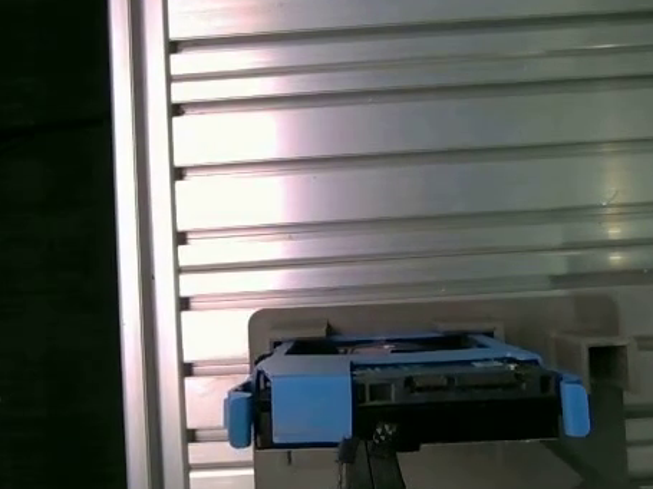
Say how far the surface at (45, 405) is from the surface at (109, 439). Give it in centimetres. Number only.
15.4

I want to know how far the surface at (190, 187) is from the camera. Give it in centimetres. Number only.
34.7

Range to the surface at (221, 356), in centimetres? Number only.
34.3

